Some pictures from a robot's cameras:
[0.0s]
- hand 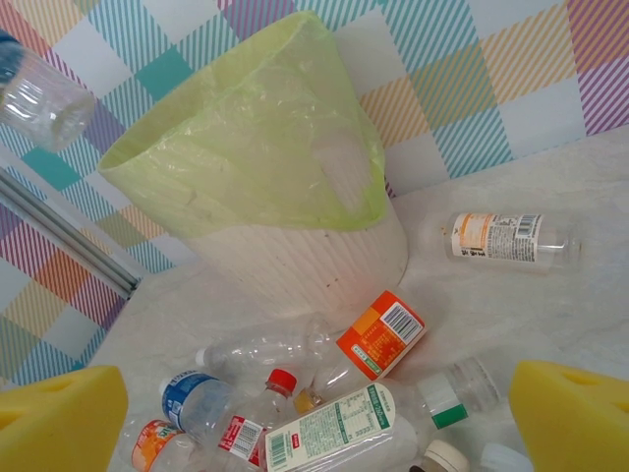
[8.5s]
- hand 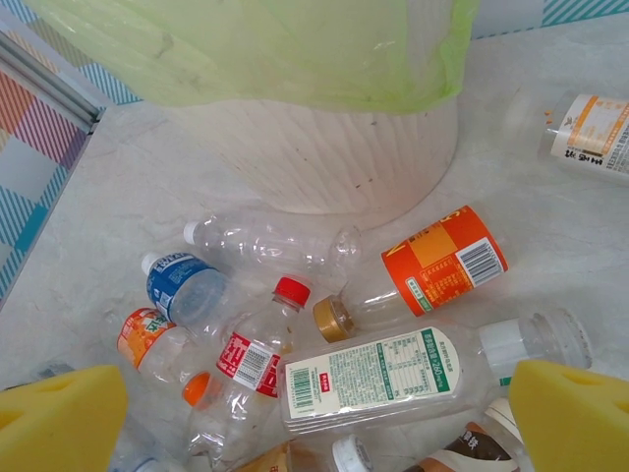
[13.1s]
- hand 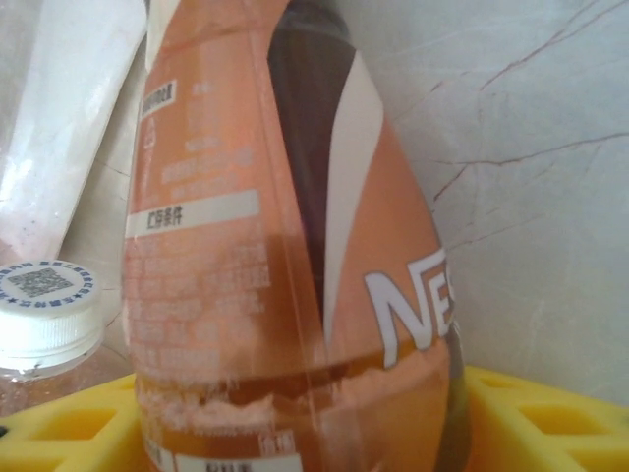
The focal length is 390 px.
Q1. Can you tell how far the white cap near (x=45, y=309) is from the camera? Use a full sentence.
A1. The depth of the white cap near (x=45, y=309) is 99 millimetres.

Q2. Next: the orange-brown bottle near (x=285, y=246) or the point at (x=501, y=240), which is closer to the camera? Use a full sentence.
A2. In the depth comparison of the orange-brown bottle near (x=285, y=246) and the point at (x=501, y=240), the closer one is the orange-brown bottle near (x=285, y=246).

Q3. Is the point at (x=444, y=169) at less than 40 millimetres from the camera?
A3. no

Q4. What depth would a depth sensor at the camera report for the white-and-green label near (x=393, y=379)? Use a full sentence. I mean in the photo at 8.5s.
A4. The estimated depth of the white-and-green label near (x=393, y=379) from the camera is 249 millimetres.

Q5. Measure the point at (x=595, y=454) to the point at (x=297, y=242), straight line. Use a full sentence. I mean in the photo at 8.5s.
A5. The 3D distance between the point at (x=595, y=454) and the point at (x=297, y=242) comes to 303 millimetres.

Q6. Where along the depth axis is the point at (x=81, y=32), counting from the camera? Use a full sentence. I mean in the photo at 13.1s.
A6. The range from the camera to the point at (x=81, y=32) is 123 millimetres.

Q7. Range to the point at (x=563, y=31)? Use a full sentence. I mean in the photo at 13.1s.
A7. Relative to the camera, the point at (x=563, y=31) sits at a depth of 68 millimetres.

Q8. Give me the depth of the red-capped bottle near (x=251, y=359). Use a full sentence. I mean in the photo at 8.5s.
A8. The scene depth at the red-capped bottle near (x=251, y=359) is 305 millimetres.

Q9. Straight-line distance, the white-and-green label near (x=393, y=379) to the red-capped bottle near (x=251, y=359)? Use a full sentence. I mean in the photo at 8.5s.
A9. The real-world distance between the white-and-green label near (x=393, y=379) and the red-capped bottle near (x=251, y=359) is approximately 115 millimetres.

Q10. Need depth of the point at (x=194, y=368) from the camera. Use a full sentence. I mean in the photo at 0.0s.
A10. The point at (x=194, y=368) is at a depth of 568 millimetres.

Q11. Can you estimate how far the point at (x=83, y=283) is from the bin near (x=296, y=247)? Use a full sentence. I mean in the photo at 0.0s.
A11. distance from the bin near (x=296, y=247) to the point at (x=83, y=283) is roughly 708 millimetres

